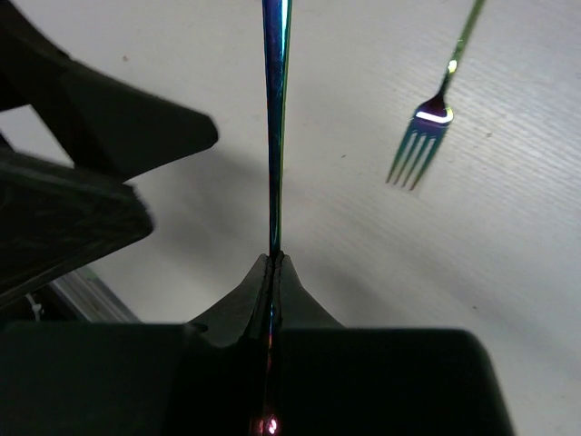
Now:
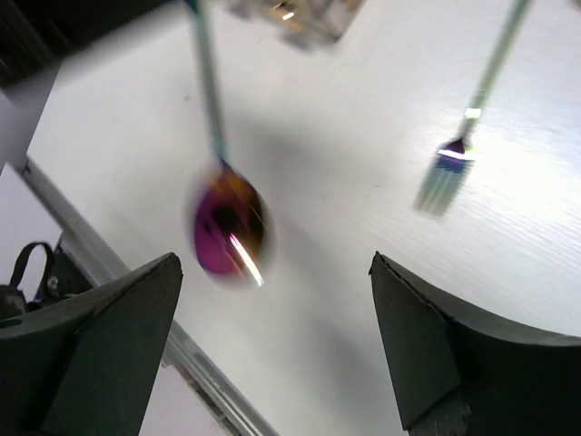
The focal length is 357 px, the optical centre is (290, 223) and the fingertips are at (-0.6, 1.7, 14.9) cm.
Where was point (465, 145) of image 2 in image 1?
[444, 105]
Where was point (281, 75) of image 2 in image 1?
[229, 28]
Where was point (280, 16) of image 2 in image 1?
out of view
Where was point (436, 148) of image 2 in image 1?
[409, 109]
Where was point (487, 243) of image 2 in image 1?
[468, 220]
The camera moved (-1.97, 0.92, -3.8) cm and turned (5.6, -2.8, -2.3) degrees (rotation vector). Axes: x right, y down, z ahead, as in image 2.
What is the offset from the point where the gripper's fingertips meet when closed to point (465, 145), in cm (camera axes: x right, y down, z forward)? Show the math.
Match in image 1: (444, 105)
Lens distortion: small
With the camera's turn undone = (444, 105) rotated by (-5.6, 2.8, 2.3) degrees = (465, 147)
Disparity in y = 147 - 145 = 2 px, too small to triangulate
Depth ≈ 26.4 cm
Right of the camera = (x - centre x) × depth / focal length = (465 - 290) × 26.4 / 357 = 12.9 cm
Down from the camera = (y - centre y) × depth / focal length = (145 - 223) × 26.4 / 357 = -5.8 cm
From the fingertips = (right, down, depth) - fingertips = (12.9, -5.8, 26.4) - (-0.6, 1.7, 14.9) = (13.5, -7.5, 11.5) cm
Would the fingertips close on that exact spot? no
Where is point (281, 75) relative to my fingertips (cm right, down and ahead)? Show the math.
Match in image 1: (229, 28)
Lens distortion: small
With the camera's turn undone = (229, 28) rotated by (-5.6, 2.8, 2.3) degrees = (256, 70)
Disparity in x = 256 - 281 = -25 px
Pixels from centre = 256 - 290 = -34 px
Depth = (focal length × move right - pixels from centre × move ahead) / disparity = (357 × (-1.97) - (-34) × (-3.8)) / (-25) = (-703.29 - 129.2) / (-25) = -832.49 / (-25) = 33.3 cm
Right of the camera = (x - centre x) × depth / focal length = (281 - 290) × 33.3 / 357 = -0.8 cm
Down from the camera = (y - centre y) × depth / focal length = (75 - 223) × 33.3 / 357 = -13.8 cm
From the fingertips = (right, down, depth) - fingertips = (-0.8, -13.8, 33.3) - (-0.6, 1.7, 14.9) = (-0.2, -15.5, 18.4) cm
Would the fingertips close on that exact spot? no
